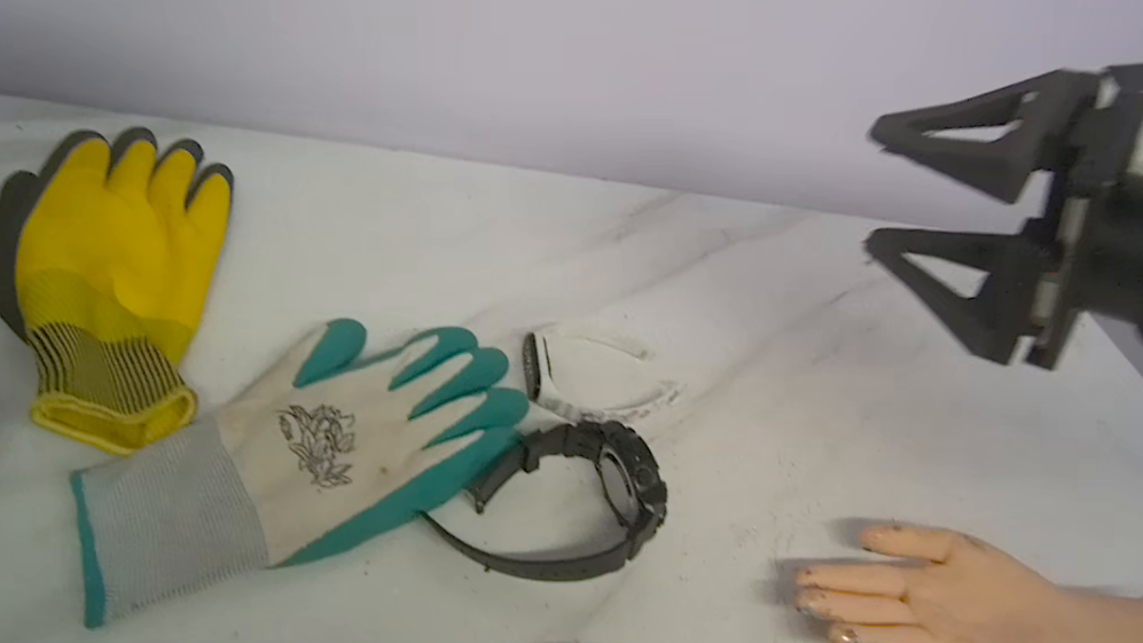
Distance (the black watch seen at <604, 444>, the teal glove seen at <344, 444>): 5.2 inches
true width of the teal glove seen at <344, 444>: 3.6 inches
depth reading for the yellow glove seen at <108, 233>: 16.3 inches
the teal glove seen at <344, 444> maximum length: 8.6 inches
